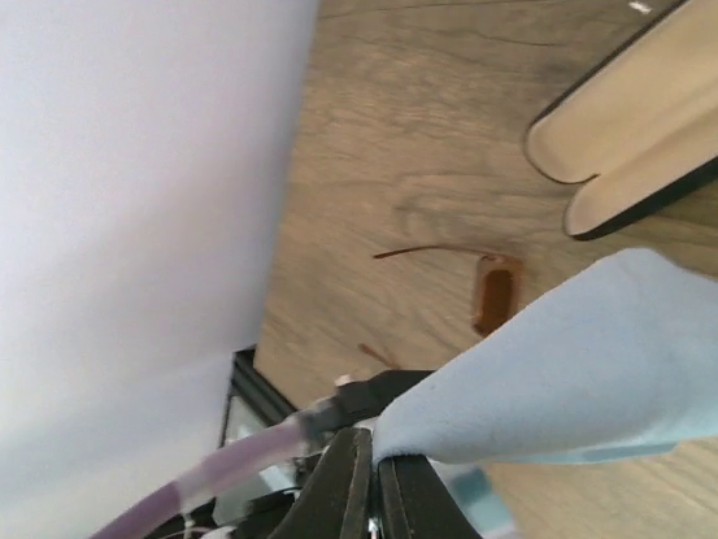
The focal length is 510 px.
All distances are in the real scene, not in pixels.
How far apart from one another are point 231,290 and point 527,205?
46.8 centimetres

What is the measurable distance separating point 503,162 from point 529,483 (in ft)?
0.844

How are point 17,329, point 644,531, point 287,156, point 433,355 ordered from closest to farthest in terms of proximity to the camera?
point 644,531, point 433,355, point 17,329, point 287,156

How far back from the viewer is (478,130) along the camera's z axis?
16.84 inches

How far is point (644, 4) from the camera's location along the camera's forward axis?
0.327 metres

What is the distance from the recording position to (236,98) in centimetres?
64.0

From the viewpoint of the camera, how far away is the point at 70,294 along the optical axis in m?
0.595

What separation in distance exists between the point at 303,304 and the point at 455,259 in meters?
0.242

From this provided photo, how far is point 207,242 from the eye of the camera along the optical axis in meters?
0.682

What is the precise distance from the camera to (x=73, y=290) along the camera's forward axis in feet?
1.953

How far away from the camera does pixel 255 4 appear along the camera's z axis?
2.021ft

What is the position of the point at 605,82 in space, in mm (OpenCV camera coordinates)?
(152, -115, 308)

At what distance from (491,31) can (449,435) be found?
406 millimetres

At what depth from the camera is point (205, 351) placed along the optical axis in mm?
740

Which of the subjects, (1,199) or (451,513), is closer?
(451,513)

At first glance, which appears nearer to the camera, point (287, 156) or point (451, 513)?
point (451, 513)

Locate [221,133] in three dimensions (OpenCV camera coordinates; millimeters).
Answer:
(-174, -173, 644)

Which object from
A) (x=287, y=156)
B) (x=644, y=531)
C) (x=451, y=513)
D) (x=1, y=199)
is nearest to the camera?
(x=451, y=513)

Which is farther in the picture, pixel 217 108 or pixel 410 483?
pixel 217 108

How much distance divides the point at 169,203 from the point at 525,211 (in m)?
0.437

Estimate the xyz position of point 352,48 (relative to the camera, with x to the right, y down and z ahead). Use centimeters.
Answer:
(-0.7, -24.0, 55.0)

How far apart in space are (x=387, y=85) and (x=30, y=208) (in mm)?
399

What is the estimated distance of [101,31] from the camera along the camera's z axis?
1.728 feet
